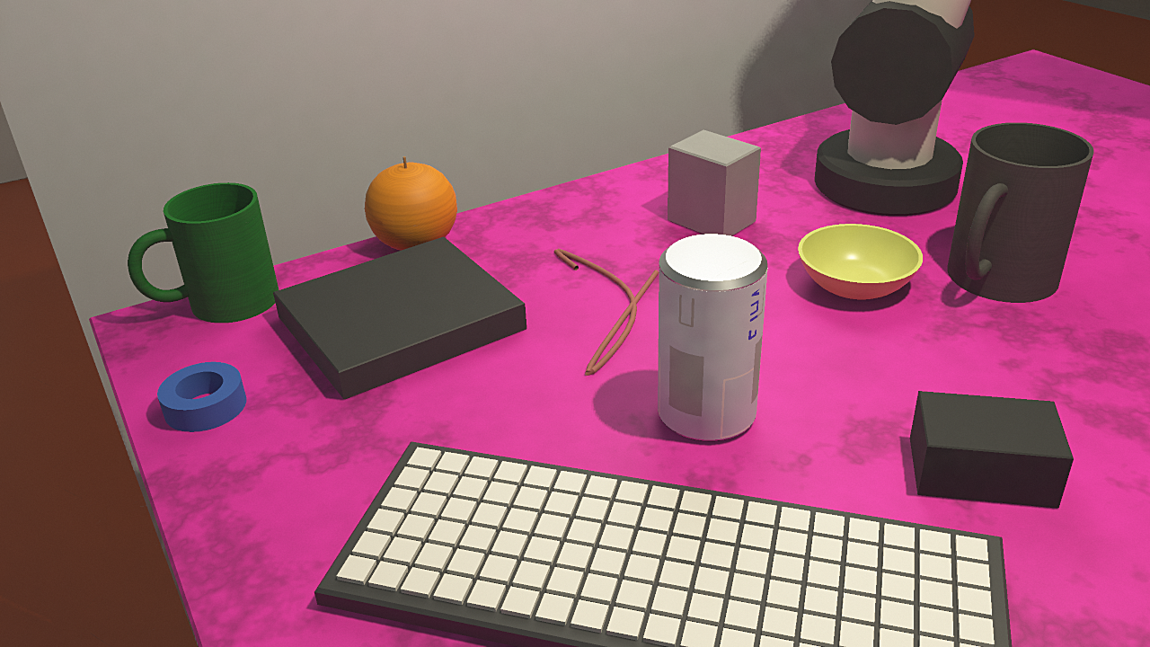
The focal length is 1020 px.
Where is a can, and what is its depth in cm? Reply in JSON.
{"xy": [710, 335], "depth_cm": 61.2}
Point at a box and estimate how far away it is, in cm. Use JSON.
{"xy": [989, 449], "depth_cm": 58.7}
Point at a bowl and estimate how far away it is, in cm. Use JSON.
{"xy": [859, 260], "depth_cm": 83.8}
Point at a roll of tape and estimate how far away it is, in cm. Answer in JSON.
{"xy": [206, 407], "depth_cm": 68.3}
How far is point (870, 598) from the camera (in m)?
0.527
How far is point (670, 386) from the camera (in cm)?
65.0
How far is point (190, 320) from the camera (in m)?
0.811
